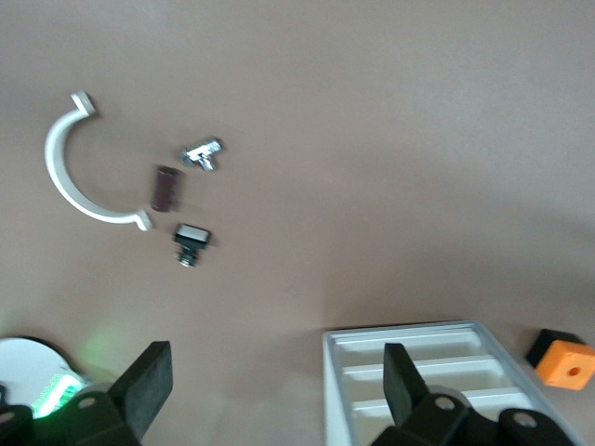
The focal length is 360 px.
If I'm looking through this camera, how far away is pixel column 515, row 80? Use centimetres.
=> Roughly 49.2 centimetres.
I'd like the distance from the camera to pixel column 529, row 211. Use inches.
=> Roughly 22.6 inches.
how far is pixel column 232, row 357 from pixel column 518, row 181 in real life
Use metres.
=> Roughly 0.567 metres.
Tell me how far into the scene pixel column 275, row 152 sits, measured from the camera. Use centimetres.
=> Roughly 51.8 centimetres.
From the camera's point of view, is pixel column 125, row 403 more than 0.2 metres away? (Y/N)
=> N.
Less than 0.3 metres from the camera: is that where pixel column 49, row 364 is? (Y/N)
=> N.
